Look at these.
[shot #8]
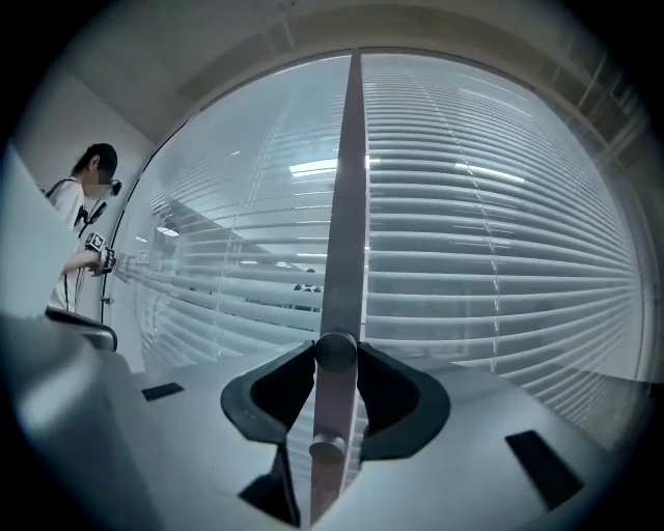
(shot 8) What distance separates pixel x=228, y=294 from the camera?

188 mm.

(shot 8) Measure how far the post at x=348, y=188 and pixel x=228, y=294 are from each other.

199 mm.

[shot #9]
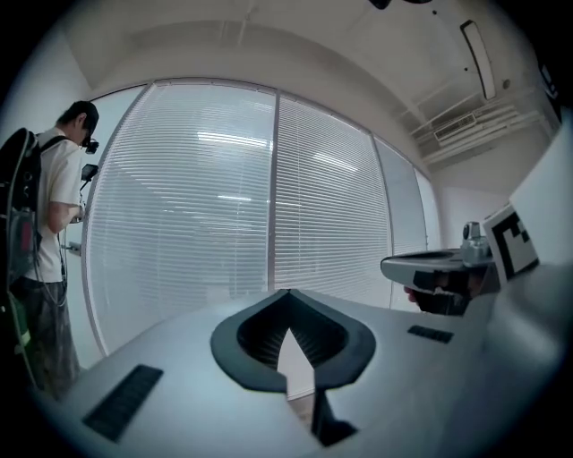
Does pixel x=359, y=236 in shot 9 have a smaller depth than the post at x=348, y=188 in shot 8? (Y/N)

N.

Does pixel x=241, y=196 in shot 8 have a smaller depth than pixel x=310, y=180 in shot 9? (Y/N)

Y.

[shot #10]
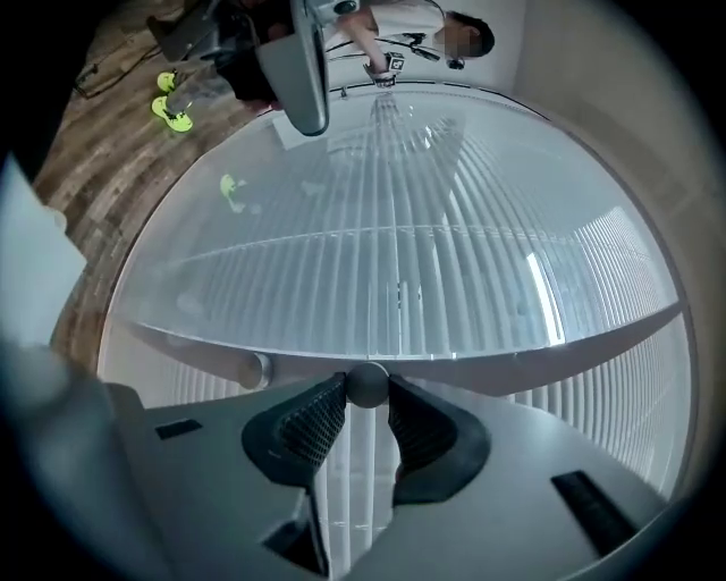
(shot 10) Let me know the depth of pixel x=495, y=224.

189 mm.

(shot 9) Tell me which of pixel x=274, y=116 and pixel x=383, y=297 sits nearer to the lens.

Pixel x=274, y=116.

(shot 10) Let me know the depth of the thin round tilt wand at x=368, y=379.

108 mm.

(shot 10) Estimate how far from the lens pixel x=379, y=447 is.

111 mm.

